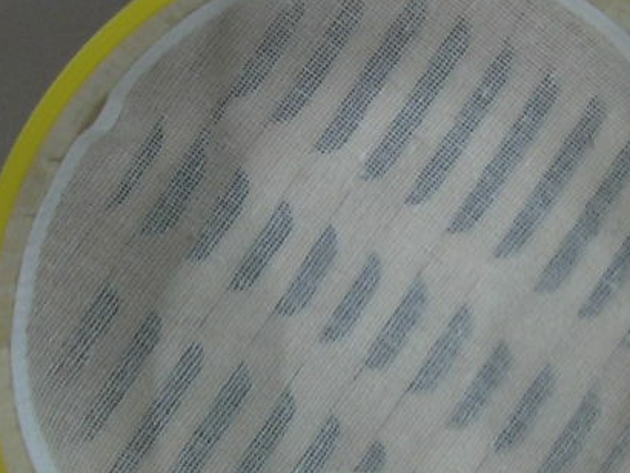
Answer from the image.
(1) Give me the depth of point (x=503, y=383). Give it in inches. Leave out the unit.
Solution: 8.3
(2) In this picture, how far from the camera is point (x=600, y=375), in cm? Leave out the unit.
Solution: 21.1
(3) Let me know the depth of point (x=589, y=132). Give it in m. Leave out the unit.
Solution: 0.209
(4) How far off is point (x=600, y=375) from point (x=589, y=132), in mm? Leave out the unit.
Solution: 72
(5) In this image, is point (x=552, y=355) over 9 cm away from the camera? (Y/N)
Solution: Y
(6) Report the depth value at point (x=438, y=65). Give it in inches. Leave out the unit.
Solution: 8.2
